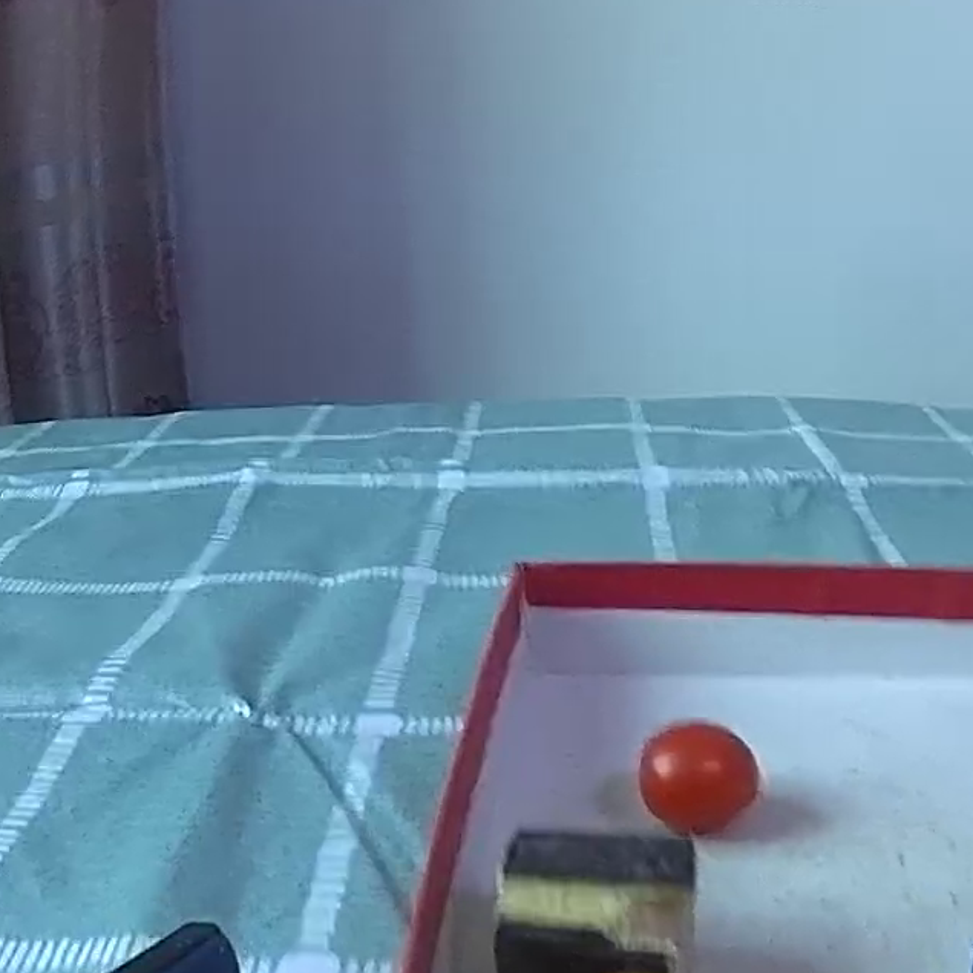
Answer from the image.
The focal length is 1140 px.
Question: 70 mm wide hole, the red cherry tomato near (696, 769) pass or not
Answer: Yes

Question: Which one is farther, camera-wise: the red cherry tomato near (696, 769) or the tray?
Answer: The tray

